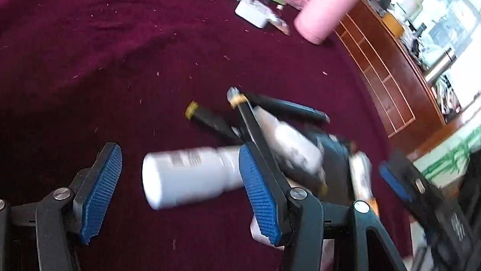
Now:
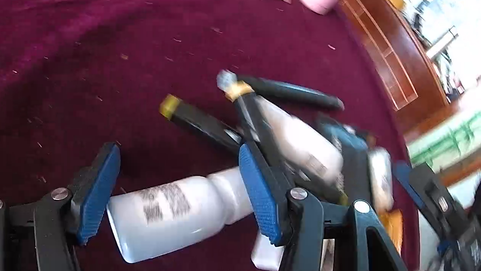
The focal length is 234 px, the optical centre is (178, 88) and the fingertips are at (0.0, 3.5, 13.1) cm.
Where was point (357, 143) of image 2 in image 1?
[339, 147]
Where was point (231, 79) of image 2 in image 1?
[234, 92]
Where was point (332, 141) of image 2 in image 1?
[317, 144]
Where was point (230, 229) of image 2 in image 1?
[228, 197]
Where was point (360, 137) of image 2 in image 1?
[342, 144]
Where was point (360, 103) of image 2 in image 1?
[349, 120]
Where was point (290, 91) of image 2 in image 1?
[284, 105]
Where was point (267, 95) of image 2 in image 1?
[265, 106]
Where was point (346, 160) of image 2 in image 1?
[326, 159]
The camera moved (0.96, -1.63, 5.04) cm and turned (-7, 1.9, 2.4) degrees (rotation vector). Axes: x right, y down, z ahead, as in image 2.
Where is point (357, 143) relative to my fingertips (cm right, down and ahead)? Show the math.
Match in image 1: (339, 147)
Lens distortion: significant, but it mostly cancels in the depth
With the camera's turn undone = (339, 147) rotated by (7, -1.9, -2.4) degrees = (326, 110)
Shift in y = 110 − 143 = -33 px
Pixels from centre = 110 − 88 = 22 px
Depth = (focal length × move down − pixels from centre × move ahead) / shift = (234 × (-1.63) − 22 × 5.04) / (-33) = (-381.42 − 110.88) / (-33) = -492.3 / (-33) = 14.9 cm
Right of the camera ≈ 14.9 cm
Down from the camera ≈ 4.6 cm
Offset = (right, down, depth) − fingertips = (14.9, 4.6, 14.9) − (0.0, 3.5, 13.1) = (14.9, 1.1, 1.8) cm
Between the fingers? no
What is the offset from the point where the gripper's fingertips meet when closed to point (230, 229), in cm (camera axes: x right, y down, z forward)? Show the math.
Match in image 1: (228, 197)
Lens distortion: too large to triangulate
Depth ≈ 11.6 cm
Right of the camera ≈ 3.1 cm
Down from the camera ≈ 8.2 cm
Offset = (right, down, depth) − fingertips = (3.1, 8.2, 11.6) − (0.0, 3.5, 13.1) = (3.1, 4.7, -1.5) cm
Between the fingers? no
